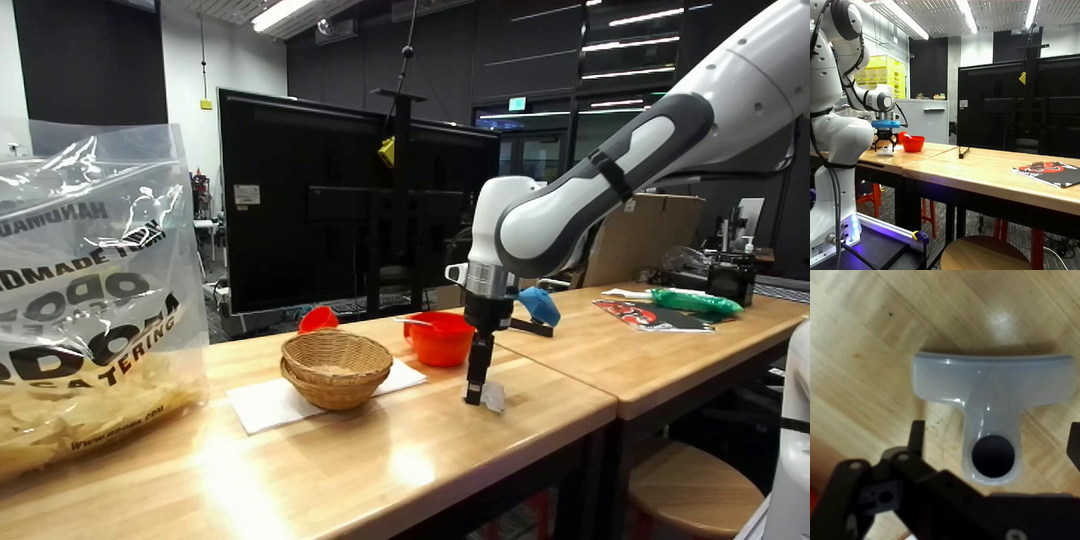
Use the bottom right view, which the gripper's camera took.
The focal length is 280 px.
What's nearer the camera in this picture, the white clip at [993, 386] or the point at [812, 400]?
white clip at [993, 386]
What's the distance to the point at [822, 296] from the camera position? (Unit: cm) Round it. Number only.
15
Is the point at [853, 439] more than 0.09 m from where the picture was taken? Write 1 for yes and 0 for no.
1
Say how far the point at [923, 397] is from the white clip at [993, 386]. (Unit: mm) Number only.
40
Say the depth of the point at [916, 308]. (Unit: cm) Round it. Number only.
15
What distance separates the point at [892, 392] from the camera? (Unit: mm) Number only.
169
